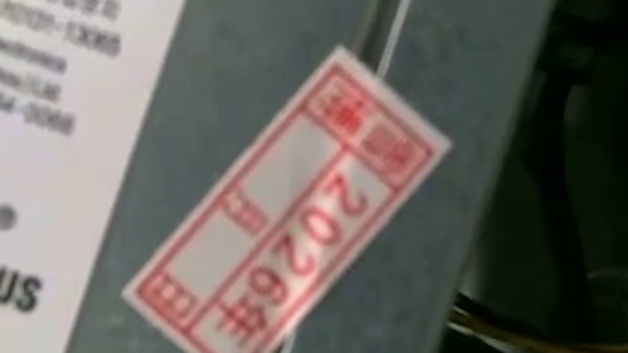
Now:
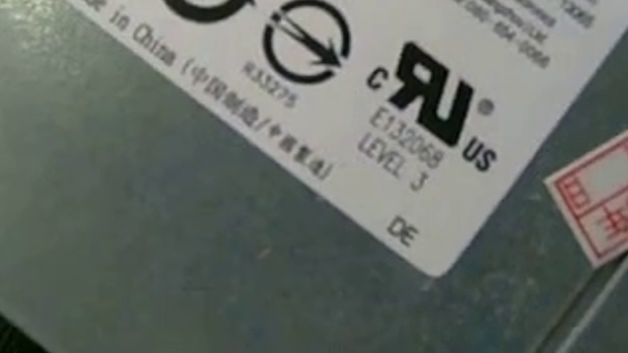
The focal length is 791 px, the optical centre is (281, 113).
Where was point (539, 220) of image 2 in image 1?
[132, 352]
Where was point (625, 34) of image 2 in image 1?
[173, 46]
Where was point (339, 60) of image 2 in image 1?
out of view
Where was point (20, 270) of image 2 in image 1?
out of view
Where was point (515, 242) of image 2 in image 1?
out of view
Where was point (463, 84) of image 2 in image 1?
out of view
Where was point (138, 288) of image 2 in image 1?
out of view
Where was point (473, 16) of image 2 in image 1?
out of view
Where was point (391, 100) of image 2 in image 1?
out of view
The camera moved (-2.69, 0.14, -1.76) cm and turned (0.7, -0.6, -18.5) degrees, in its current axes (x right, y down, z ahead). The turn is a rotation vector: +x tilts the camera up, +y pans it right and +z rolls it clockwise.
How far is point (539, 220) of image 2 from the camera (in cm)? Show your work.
Same point in image 1: (132, 352)
Lens distortion: small
With the camera's turn undone = (132, 352) rotated by (-0.7, 0.6, 18.5) degrees = (70, 303)
Parallax in x = 70 - 539 = -469 px
Pixels from centre = 70 - 281 = -211 px
Depth = (focal length * move right - pixels from centre * move ahead) / parallax = (791 * (-2.69) - (-211) * (-1.76)) / (-469) = (-2127.79 - 371.36) / (-469) = -2499.15 / (-469) = 5.3 cm
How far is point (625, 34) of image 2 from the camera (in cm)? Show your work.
Same point in image 1: (173, 46)
Lens distortion: small
With the camera's turn undone = (173, 46) rotated by (-0.7, 0.6, 18.5) degrees = (207, 26)
Parallax in x = 207 - 625 = -418 px
Pixels from centre = 207 - 281 = -74 px
Depth = (focal length * move right - pixels from centre * move ahead) / parallax = (791 * (-2.69) - (-74) * (-1.76)) / (-418) = (-2127.79 - 130.24) / (-418) = -2258.03 / (-418) = 5.4 cm
